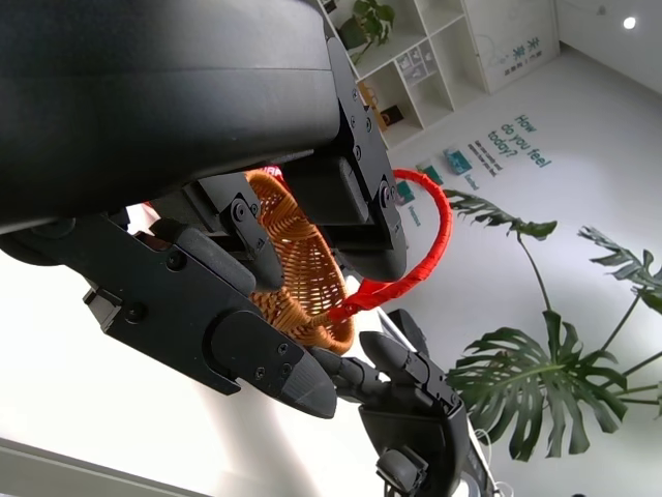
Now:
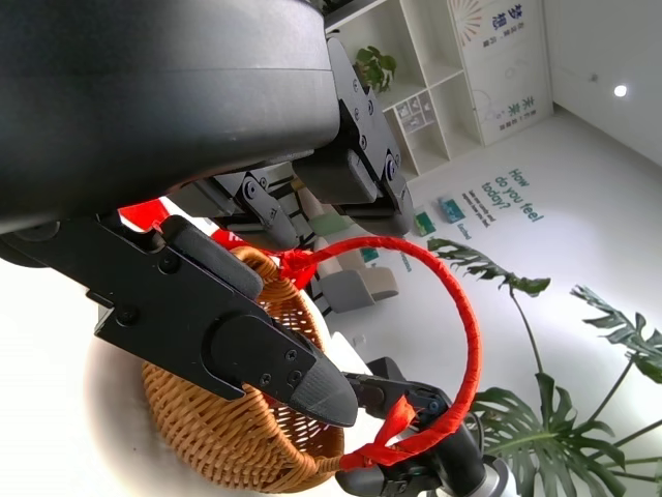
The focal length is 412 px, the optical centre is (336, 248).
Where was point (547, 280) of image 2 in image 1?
[554, 222]
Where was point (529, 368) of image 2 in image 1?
[536, 306]
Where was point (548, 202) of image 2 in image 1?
[555, 147]
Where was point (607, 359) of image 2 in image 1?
[614, 295]
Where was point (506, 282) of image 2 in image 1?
[513, 227]
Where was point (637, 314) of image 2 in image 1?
[645, 251]
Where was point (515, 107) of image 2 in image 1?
[520, 49]
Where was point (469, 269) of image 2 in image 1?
[476, 218]
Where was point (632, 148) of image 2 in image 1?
[642, 84]
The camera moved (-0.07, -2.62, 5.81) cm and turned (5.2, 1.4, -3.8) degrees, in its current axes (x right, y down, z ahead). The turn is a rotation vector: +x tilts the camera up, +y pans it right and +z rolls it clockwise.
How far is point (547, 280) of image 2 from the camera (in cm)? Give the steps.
Same point in image 1: (554, 222)
Lens distortion: small
Corrected for the turn = (554, 222) rotated by (-5.2, -1.4, 3.8) degrees = (541, 273)
Disparity in y = 273 - 280 = -7 px, too small to triangulate
Estimated depth ≈ 193.9 cm
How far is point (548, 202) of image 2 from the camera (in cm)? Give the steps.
Same point in image 1: (555, 147)
Lens distortion: small
Corrected for the turn = (555, 147) rotated by (-5.2, -1.4, 3.8) degrees = (544, 201)
Disparity in x = 544 - 548 = -4 px, too small to triangulate
Estimated depth ≈ 326.6 cm
